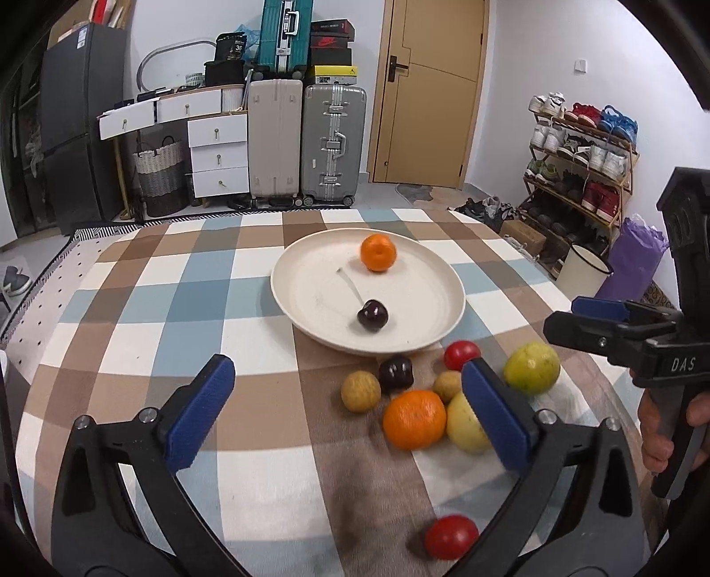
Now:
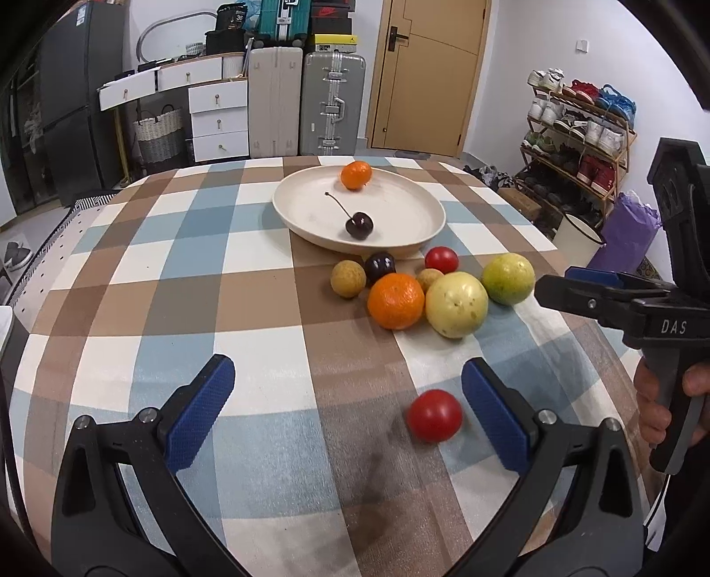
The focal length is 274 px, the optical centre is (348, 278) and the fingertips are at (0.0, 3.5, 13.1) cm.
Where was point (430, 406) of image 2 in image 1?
[448, 532]
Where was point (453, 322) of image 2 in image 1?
[477, 444]
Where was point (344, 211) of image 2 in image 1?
[355, 294]
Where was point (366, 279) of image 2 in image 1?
[381, 392]
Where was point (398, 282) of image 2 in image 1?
[418, 405]
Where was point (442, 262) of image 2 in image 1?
[463, 358]
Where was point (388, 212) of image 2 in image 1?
[403, 291]
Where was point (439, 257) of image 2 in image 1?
[460, 353]
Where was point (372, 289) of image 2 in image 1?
[388, 405]
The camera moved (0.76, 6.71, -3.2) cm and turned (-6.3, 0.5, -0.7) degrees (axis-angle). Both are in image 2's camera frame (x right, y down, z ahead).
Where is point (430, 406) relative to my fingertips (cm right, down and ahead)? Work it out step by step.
In image 1: (448, 532)
Lens distortion: too large to triangulate
Estimated depth ~ 15.0 cm
Right of the camera ~ 5.1 cm
Down from the camera ~ 7.9 cm
Offset = (right, down, depth) - fingertips = (5.1, 7.9, 15.0) - (0.0, 3.5, 13.1) = (5.1, 4.4, 1.9) cm
If I closed now, would that point be between the fingertips? no
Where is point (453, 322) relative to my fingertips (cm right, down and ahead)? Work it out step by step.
In image 1: (477, 444)
Lens distortion: too large to triangulate
Estimated depth ~ 19.6 cm
Right of the camera ~ 8.1 cm
Down from the camera ~ 3.3 cm
Offset = (right, down, depth) - fingertips = (8.1, 3.3, 19.6) - (0.0, 3.5, 13.1) = (8.1, -0.2, 6.5) cm
If I closed now, would that point be between the fingertips? no
